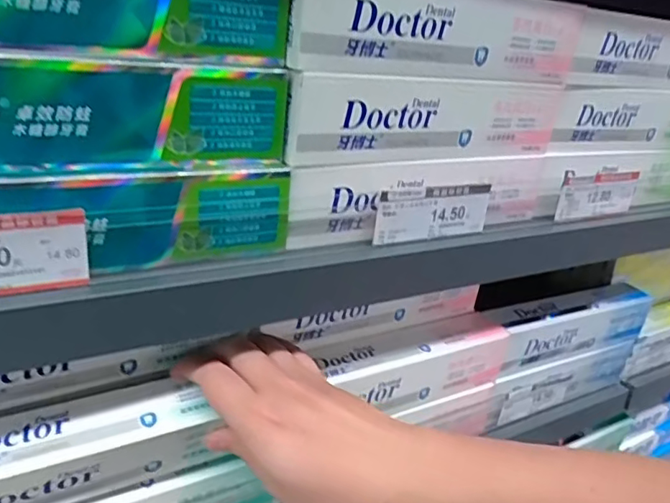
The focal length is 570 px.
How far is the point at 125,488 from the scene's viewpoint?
380 millimetres

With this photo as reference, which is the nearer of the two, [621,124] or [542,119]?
[542,119]

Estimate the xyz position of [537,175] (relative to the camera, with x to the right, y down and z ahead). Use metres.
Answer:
(0.165, -0.062, 0.463)

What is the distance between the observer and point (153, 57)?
0.289 meters

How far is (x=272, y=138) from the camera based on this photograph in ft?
1.110

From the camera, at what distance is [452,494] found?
1.056 feet

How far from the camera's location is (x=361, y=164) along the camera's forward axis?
0.370 meters

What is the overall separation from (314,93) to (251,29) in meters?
0.050

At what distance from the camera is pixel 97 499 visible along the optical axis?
0.370 meters

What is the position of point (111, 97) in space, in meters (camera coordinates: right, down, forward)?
(-0.113, -0.078, 0.286)

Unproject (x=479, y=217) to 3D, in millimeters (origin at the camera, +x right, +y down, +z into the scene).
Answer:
(110, -26, 432)

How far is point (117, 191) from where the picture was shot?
0.299 metres

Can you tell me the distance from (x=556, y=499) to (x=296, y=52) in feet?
0.963

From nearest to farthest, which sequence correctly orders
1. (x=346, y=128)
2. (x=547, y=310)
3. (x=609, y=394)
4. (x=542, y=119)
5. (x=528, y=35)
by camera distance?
(x=346, y=128) → (x=528, y=35) → (x=542, y=119) → (x=547, y=310) → (x=609, y=394)

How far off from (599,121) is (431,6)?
21.9cm

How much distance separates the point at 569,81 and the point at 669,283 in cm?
45.3

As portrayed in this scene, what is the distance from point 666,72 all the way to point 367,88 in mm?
323

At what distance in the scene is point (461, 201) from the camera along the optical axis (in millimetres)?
416

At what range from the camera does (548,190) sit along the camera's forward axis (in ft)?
1.562

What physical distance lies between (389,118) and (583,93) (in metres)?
0.200

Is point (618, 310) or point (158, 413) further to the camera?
point (618, 310)

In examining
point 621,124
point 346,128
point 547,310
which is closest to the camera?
point 346,128

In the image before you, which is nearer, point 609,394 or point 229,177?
point 229,177
